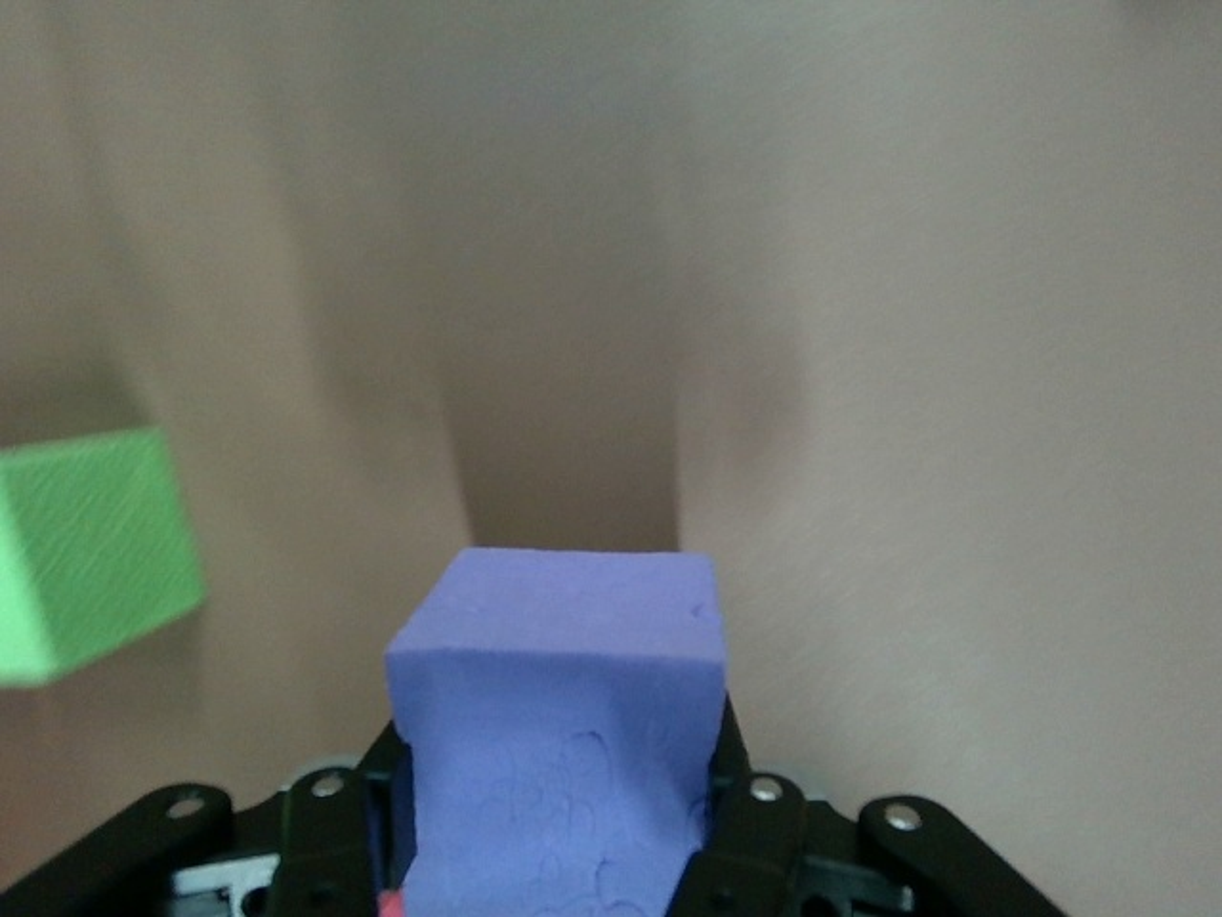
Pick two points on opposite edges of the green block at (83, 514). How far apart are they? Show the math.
Physical span ≈ 6.4 cm
Edges: (72, 439), (104, 653)
Apparent span = √((104 − 72)² + (653 − 439)²) = 216 px
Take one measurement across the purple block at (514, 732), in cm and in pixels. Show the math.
Physical span ≈ 5.6 cm
Edges: (400, 732), (716, 732)
Apparent span = 716 − 400 = 316 px
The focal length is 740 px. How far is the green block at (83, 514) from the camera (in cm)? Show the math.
Distance = focal length × physical span / apparent span = 740 × 6.4 / 216 = 21.9 cm
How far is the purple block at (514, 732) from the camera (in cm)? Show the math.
Distance = focal length × physical span / apparent span = 740 × 5.6 / 316 = 13.1 cm
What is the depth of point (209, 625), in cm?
25.7
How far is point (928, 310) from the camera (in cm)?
20.4
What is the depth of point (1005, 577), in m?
0.214
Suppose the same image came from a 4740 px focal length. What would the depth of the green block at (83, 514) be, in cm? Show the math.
Distance = focal length × physical span / apparent span = 4740 × 6.4 / 216 = 140.4 cm
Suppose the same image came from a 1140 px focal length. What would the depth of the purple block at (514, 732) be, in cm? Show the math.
Distance = focal length × physical span / apparent span = 1140 × 5.6 / 316 = 20.2 cm
